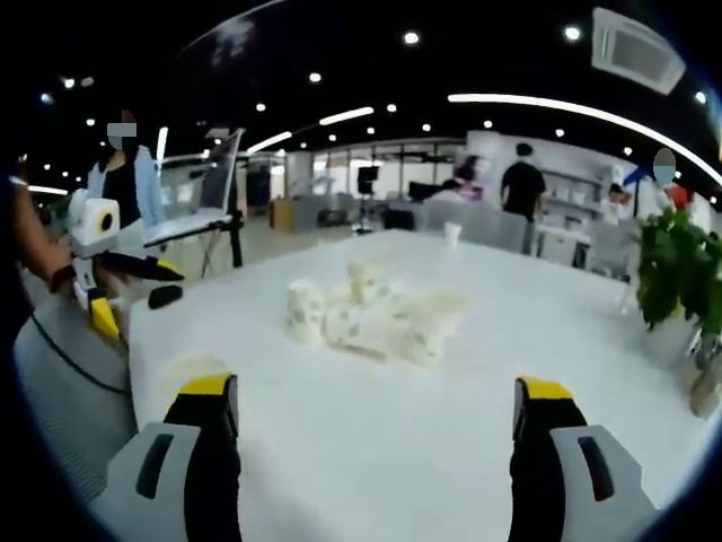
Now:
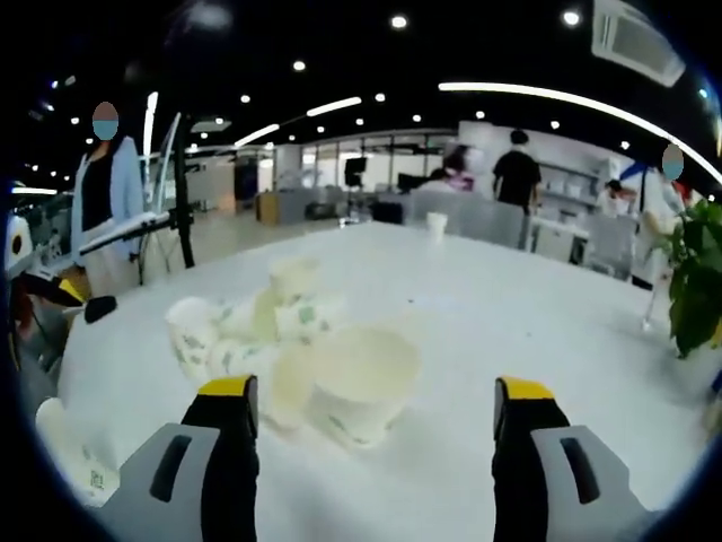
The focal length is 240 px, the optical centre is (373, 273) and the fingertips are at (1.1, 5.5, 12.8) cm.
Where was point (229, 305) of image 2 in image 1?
[327, 286]
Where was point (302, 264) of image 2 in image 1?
[372, 260]
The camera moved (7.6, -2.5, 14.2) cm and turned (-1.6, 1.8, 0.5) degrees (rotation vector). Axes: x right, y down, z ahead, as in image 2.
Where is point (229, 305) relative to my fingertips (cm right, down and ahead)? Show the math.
Match in image 1: (327, 286)
Lens distortion: too large to triangulate
Depth ≈ 23.4 cm
Right of the camera ≈ -16.3 cm
Down from the camera ≈ 3.6 cm
From the fingertips = (right, down, depth) - fingertips = (-16.3, 3.6, 23.4) - (1.1, 5.5, 12.8) = (-17.4, -1.9, 10.6) cm
Between the fingers? no
